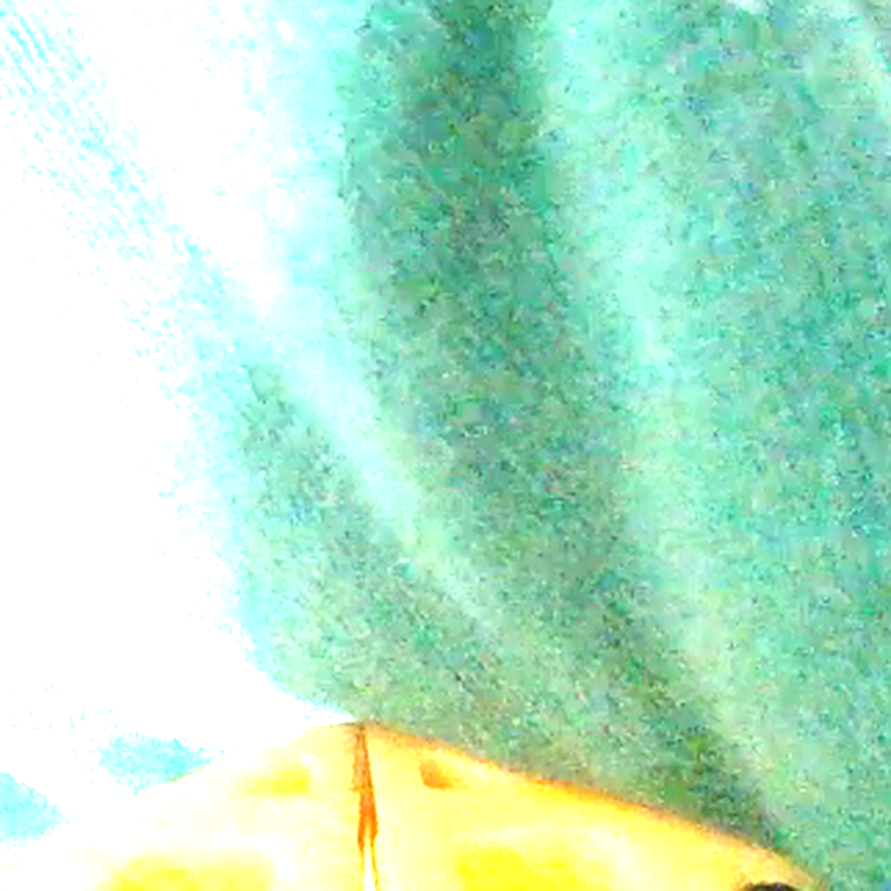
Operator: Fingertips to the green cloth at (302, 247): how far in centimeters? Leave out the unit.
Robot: 4.6
